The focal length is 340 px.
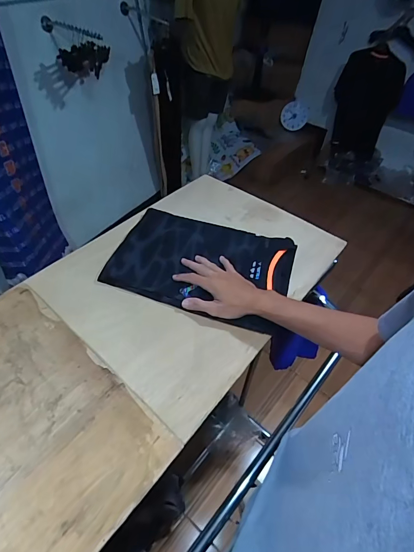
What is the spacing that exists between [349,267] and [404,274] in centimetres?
31.9

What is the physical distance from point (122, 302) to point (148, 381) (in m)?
0.165

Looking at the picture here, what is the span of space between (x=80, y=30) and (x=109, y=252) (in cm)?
140.3

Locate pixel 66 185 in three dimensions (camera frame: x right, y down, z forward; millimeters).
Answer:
(-825, -533, 1991)

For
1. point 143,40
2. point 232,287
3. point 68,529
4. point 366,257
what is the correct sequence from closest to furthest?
1. point 68,529
2. point 232,287
3. point 143,40
4. point 366,257

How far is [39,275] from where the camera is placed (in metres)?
0.647

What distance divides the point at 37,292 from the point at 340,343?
0.529 m

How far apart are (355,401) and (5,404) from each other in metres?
0.461

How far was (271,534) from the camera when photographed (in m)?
0.364

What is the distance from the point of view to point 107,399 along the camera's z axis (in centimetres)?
49.5

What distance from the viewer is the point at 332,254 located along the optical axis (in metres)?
0.737

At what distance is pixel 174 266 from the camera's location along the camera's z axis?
2.201 ft

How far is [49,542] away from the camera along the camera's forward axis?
38.4 cm

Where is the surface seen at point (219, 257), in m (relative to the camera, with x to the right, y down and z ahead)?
(0.025, -0.038, 0.695)

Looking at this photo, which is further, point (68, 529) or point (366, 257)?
point (366, 257)

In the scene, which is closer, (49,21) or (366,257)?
(49,21)

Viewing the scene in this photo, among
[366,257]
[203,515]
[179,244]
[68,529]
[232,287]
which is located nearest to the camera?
[68,529]

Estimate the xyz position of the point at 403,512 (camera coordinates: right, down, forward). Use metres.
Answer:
(0.095, 0.114, 0.164)

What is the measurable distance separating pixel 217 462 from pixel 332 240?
1027 mm

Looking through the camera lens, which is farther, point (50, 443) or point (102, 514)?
point (50, 443)

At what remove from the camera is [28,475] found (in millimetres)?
426

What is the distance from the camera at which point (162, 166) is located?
2454mm

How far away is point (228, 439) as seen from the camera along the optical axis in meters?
1.382
